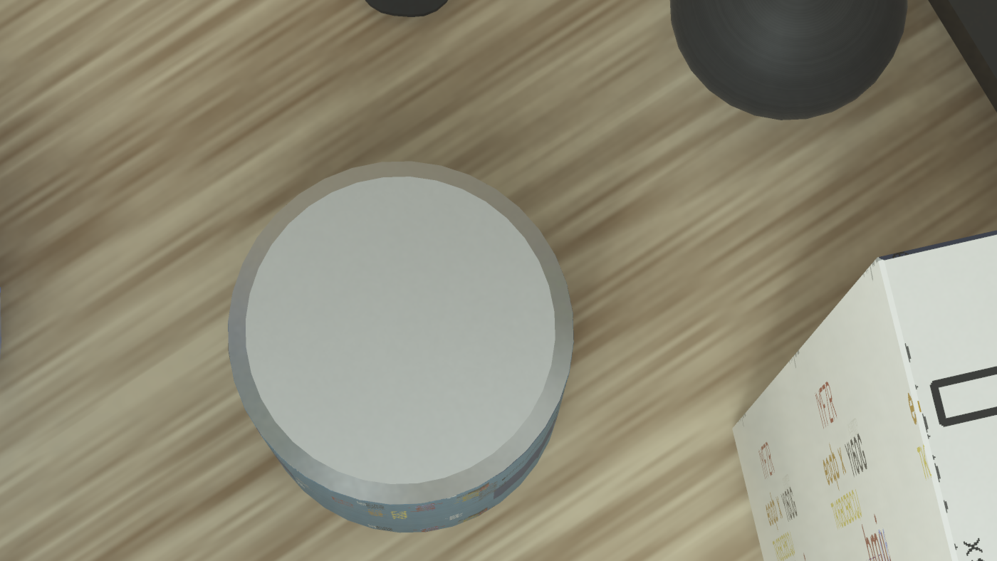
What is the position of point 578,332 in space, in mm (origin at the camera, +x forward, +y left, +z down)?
(841, -20, 13)

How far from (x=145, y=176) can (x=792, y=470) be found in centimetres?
20.2

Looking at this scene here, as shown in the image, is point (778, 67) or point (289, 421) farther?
point (778, 67)

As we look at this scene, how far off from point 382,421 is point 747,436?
114 millimetres

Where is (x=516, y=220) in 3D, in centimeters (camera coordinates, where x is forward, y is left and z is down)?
(73.5, -0.4, -1.3)

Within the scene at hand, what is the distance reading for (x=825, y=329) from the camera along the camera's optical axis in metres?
0.621

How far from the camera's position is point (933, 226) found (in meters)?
0.845

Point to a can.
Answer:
(402, 344)

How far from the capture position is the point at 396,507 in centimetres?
73.8

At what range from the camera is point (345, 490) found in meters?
0.729

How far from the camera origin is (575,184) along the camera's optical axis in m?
0.846

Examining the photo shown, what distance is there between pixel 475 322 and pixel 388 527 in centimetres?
10.1

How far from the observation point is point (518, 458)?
2.400 feet

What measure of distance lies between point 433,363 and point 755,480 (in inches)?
4.48

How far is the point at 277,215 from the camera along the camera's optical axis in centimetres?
73.7

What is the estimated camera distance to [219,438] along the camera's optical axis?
83.7cm

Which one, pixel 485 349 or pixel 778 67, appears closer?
pixel 485 349
